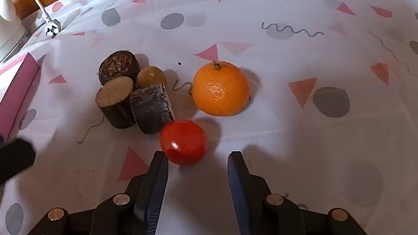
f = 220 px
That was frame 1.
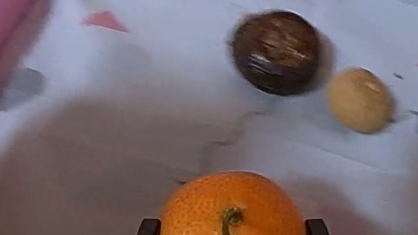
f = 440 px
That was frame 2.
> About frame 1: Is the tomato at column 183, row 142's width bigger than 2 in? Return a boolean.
false
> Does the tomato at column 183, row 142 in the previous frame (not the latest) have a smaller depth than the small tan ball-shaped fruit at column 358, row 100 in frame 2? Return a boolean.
true
